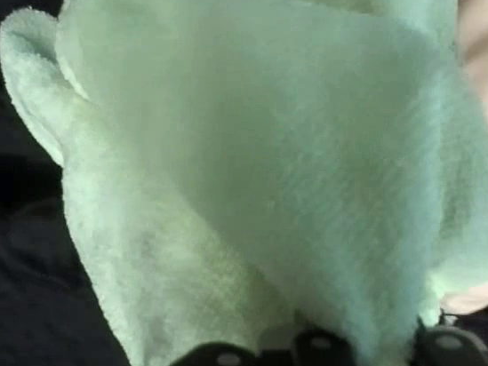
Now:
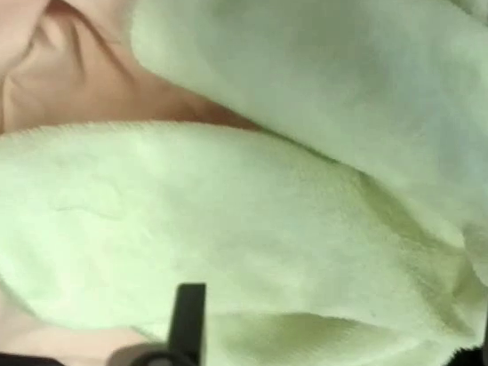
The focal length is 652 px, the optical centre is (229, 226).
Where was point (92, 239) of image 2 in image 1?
out of view
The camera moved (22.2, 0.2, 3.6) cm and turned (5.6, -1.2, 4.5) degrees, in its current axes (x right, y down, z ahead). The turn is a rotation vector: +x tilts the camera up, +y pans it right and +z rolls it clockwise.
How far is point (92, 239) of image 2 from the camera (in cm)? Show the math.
Match in image 1: out of view, so can't triangulate
Estimated depth ≈ 25.2 cm
